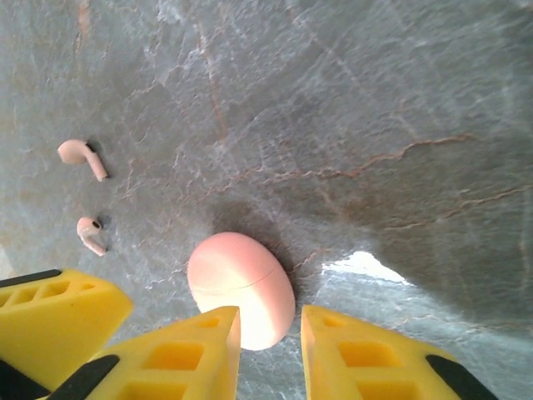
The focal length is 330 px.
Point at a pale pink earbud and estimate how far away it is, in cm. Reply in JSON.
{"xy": [75, 152], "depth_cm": 19.3}
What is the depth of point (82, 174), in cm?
22.3
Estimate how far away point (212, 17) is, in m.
0.107
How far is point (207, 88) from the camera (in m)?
0.120
